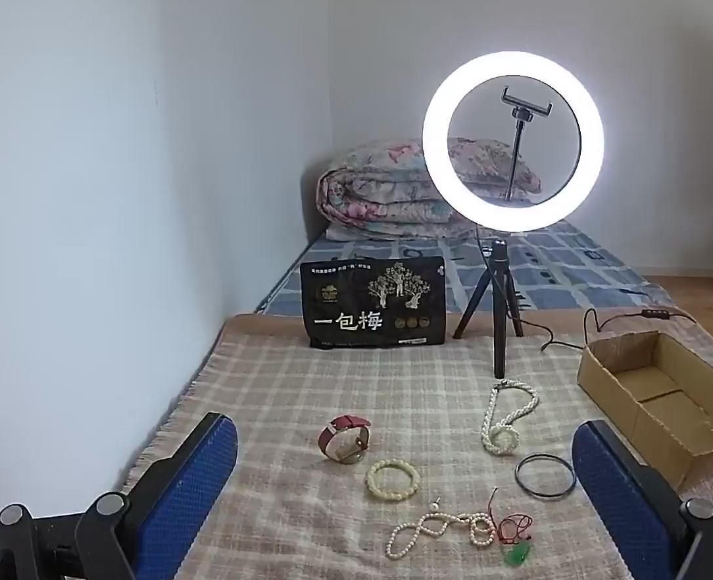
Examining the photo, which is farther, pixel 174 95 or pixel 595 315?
pixel 595 315

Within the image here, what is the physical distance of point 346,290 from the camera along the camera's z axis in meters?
0.656

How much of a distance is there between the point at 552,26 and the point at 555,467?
1.797 meters

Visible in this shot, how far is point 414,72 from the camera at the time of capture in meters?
1.546

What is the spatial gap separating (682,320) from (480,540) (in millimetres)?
676

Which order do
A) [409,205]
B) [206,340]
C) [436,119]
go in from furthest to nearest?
[409,205] → [206,340] → [436,119]

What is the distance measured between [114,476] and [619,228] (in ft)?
6.863

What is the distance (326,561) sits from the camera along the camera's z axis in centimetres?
31.0

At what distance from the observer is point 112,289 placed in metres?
0.443

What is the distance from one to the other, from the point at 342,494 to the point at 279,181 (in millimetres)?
880

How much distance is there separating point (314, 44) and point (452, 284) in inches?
42.46

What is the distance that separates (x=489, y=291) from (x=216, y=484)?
2.877 ft

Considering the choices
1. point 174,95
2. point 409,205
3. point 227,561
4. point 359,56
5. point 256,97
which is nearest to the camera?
point 227,561

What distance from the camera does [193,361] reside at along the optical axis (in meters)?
0.635

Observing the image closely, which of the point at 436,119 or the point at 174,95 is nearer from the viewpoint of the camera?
the point at 436,119

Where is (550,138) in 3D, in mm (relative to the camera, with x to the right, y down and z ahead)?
(844, -687, 1569)

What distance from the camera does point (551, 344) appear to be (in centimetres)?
62.9

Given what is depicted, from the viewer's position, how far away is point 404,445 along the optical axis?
453mm

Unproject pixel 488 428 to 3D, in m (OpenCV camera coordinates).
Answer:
(0.161, 0.171, 0.463)

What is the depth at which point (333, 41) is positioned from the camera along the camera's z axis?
1.531 metres

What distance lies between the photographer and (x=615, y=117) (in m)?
1.464

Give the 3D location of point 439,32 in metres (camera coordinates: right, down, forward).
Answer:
(0.325, -1.108, 1.461)

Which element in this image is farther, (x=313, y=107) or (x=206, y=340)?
(x=313, y=107)
